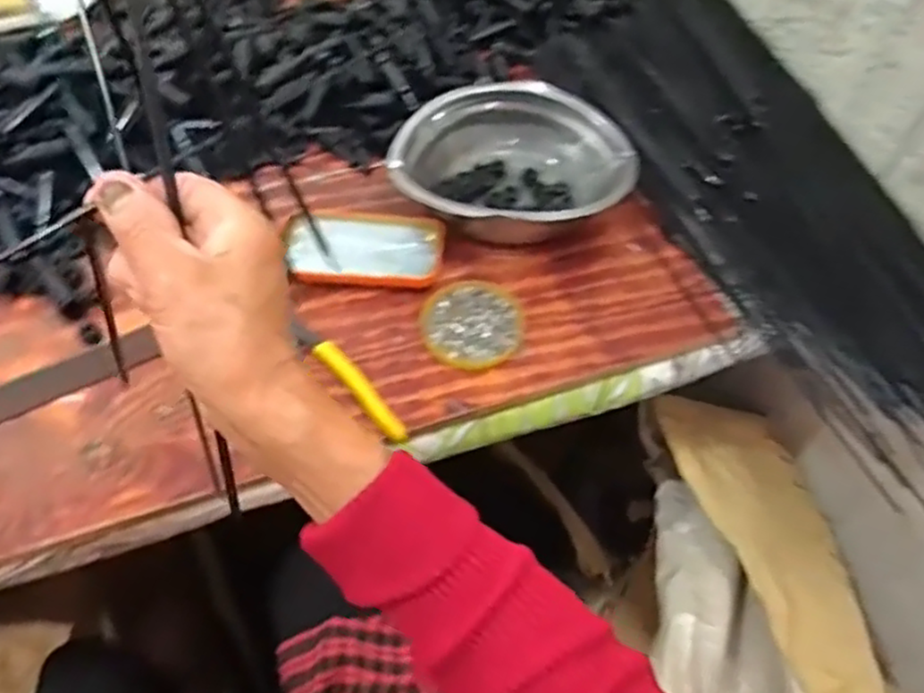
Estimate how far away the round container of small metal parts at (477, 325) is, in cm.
59.9
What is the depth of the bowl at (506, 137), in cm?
68.9
